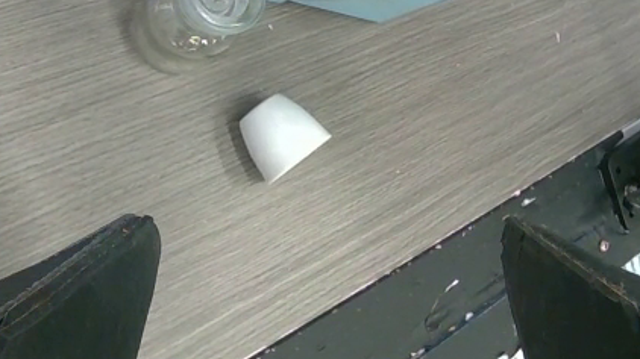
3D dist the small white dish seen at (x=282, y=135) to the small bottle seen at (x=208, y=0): 9.5 centimetres
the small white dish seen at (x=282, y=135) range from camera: 32.0 centimetres
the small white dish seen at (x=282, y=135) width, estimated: 3.9 centimetres
